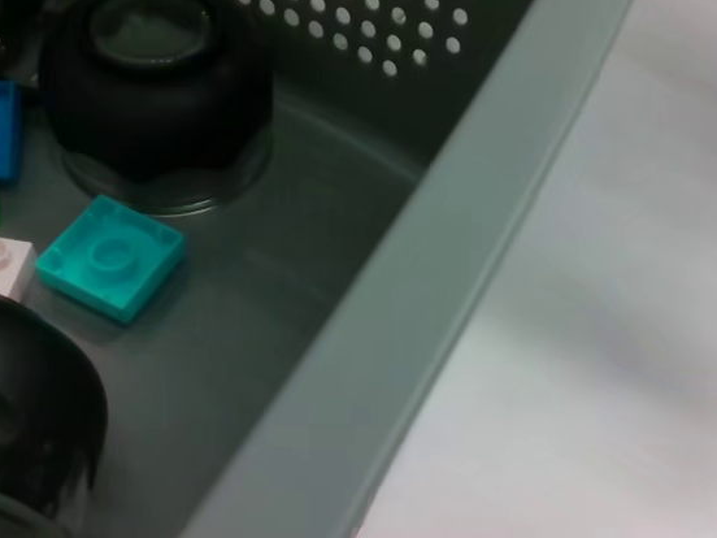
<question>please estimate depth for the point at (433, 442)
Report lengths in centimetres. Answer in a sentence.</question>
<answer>From where the picture was taken, the point at (433, 442) is about 22.9 centimetres away.</answer>
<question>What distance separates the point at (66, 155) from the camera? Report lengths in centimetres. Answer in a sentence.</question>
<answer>The point at (66, 155) sits 25.7 centimetres from the camera.</answer>
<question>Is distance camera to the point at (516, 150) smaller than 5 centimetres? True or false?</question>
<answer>False.</answer>
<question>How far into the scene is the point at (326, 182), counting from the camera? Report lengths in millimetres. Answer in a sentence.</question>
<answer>The camera is separated from the point at (326, 182) by 277 millimetres.</answer>
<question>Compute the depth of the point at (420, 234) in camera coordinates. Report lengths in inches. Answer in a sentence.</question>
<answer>From the lens, the point at (420, 234) is about 3.0 inches away.</answer>
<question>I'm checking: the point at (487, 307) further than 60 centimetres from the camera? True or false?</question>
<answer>False.</answer>
